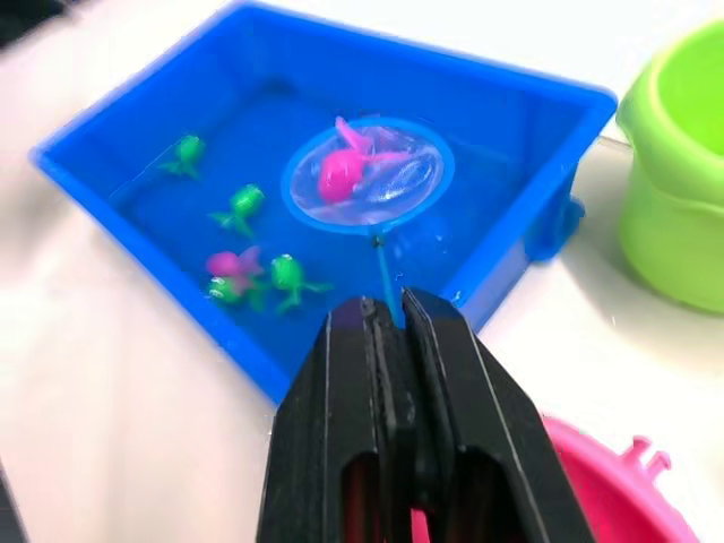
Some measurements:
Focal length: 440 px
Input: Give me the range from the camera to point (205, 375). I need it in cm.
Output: Around 25.7cm.
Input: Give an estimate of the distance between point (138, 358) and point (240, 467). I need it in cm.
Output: Around 10.5cm.
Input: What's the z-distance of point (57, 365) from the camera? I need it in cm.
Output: Around 29.4cm.
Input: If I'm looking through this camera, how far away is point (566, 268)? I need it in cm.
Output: Around 23.7cm.
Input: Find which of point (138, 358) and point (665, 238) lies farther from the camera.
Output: Point (138, 358).
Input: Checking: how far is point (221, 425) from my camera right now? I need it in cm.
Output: Around 23.9cm.
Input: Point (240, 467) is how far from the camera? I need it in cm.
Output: Around 22.5cm.
